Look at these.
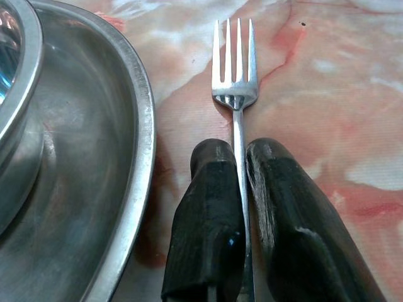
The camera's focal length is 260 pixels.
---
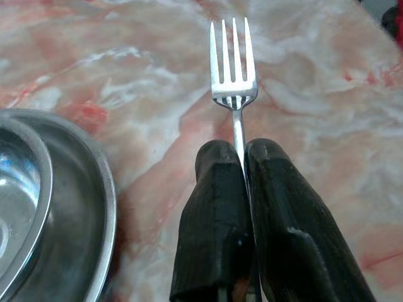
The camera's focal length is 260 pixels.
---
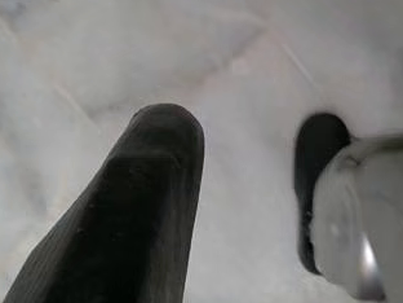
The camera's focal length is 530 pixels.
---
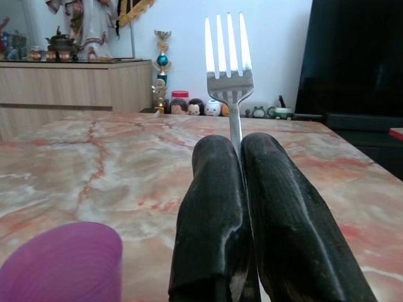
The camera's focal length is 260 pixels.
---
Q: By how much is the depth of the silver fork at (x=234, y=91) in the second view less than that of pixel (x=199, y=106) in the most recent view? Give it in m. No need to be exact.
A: 1.38 metres
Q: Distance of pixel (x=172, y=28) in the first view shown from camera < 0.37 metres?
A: yes
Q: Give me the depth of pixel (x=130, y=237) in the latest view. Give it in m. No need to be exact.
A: approx. 0.30 metres
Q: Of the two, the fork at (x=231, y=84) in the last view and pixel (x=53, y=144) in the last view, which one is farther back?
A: pixel (x=53, y=144) in the last view
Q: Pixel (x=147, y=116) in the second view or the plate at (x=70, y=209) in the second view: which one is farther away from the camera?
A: pixel (x=147, y=116) in the second view
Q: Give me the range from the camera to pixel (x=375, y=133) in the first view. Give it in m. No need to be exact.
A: approx. 0.11 metres
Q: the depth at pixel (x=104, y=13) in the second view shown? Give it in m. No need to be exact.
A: approx. 0.34 metres
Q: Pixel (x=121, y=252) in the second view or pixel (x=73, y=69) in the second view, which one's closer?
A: pixel (x=121, y=252) in the second view
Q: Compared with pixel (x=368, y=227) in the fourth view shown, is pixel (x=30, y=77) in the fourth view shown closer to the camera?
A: no
